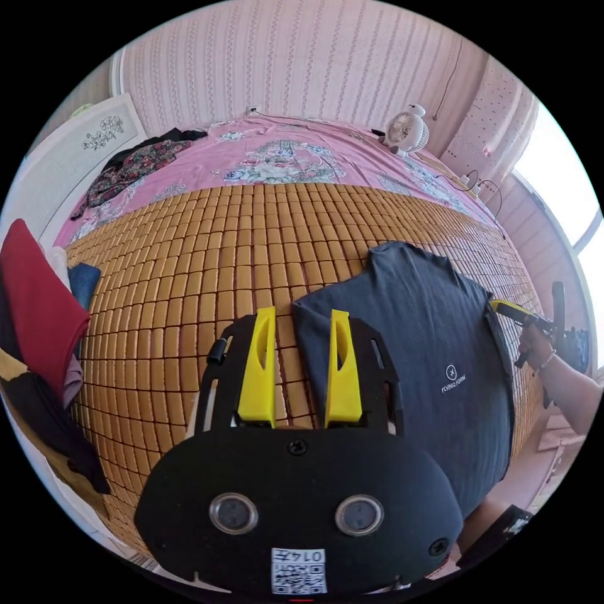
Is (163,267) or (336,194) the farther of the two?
(336,194)

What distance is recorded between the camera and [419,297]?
9.21 inches

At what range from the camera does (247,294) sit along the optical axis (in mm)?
205

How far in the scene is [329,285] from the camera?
0.724 feet

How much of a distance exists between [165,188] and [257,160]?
0.251 metres

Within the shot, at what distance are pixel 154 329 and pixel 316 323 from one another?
201 millimetres

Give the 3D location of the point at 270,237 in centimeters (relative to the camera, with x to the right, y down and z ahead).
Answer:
(-4.9, -10.4, 24.8)

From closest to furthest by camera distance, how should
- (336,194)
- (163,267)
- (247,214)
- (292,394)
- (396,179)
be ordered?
(292,394)
(163,267)
(247,214)
(336,194)
(396,179)

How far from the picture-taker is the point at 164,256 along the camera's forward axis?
0.213 m

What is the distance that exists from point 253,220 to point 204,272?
0.391 feet

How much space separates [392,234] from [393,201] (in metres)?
0.139

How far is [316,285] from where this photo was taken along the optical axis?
224 millimetres

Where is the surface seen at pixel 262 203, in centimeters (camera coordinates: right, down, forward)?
(-7.5, -18.8, 28.2)

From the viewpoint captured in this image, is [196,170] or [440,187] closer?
[196,170]

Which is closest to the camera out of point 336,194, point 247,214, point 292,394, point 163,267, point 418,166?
point 292,394

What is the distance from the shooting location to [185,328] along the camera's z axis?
0.177 m

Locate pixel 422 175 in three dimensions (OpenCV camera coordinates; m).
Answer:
(0.481, -0.535, 0.494)

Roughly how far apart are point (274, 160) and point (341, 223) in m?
0.301

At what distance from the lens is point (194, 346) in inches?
6.71

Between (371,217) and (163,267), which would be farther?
(371,217)

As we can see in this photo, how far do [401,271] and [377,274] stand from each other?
53 millimetres

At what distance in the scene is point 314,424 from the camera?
0.521 feet

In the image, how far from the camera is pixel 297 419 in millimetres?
158
